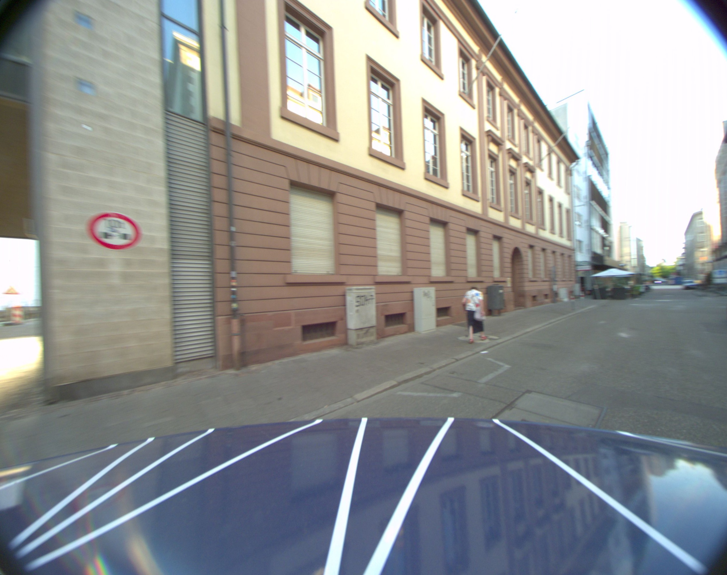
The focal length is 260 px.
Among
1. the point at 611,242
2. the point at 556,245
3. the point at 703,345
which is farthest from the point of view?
the point at 611,242

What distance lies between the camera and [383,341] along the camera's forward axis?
7.59 meters

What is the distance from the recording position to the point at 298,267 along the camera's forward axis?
611cm

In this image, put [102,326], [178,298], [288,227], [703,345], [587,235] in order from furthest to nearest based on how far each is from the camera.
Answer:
[587,235]
[102,326]
[703,345]
[288,227]
[178,298]

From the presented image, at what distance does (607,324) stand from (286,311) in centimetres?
1216

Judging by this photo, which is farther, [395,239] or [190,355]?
[395,239]

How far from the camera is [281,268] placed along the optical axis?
5.59 meters

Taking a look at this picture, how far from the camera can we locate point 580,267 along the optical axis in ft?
81.7

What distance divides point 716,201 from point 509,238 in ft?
175

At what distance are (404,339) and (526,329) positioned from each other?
16.5ft

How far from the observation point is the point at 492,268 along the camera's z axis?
12738mm

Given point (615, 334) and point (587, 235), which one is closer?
point (615, 334)

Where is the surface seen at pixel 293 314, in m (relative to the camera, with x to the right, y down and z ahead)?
(-1.60, 0.55, 5.75)

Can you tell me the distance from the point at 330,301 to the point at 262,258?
6.19 ft

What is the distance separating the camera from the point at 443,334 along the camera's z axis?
878cm

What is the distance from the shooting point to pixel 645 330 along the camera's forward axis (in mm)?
8498

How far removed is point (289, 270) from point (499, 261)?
1201 cm

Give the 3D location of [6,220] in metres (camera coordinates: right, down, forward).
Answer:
(-11.46, -2.22, 8.16)

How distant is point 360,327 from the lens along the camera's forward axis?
6.53m

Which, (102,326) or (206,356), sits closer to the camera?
(206,356)

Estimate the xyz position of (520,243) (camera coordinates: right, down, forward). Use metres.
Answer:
(9.44, -2.81, 15.43)

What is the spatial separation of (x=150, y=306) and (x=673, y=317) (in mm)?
18085

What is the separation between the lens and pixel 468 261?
456 inches
